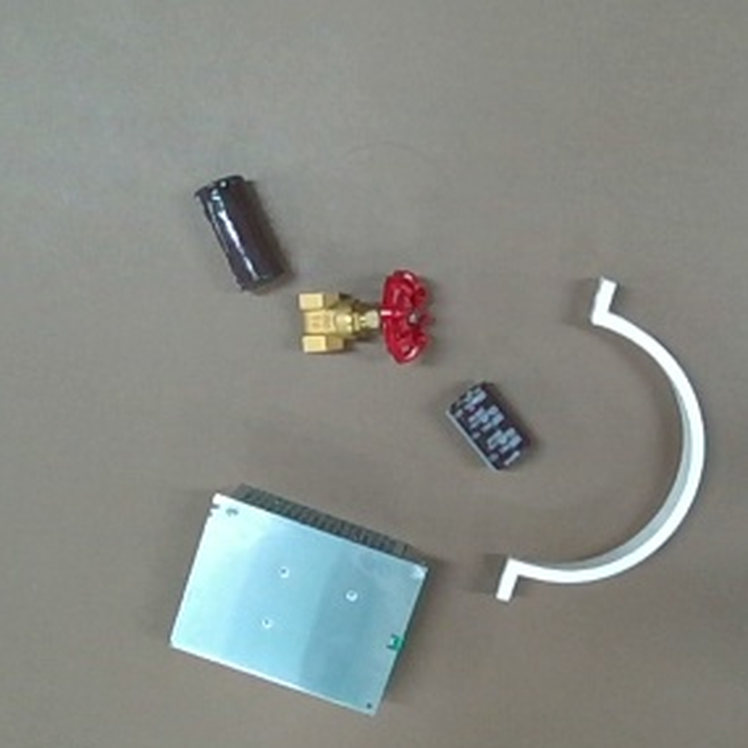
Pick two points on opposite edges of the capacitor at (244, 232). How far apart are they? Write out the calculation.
True span: about 6.4 cm
Opposite edges: (220, 180), (269, 285)
Span in pixels = sqrt((269 - 220)^2 + (285 - 180)^2) = 116 px
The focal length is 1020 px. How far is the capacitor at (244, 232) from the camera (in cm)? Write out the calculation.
Depth = focal length * true span / span in pixels = 1020 * 6.4 / 116 = 56.3 cm
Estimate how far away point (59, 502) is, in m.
0.625
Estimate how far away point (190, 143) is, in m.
0.590
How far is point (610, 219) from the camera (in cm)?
59.2
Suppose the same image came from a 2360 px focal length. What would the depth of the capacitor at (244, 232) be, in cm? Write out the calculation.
Depth = focal length * true span / span in pixels = 2360 * 6.4 / 116 = 130.2 cm
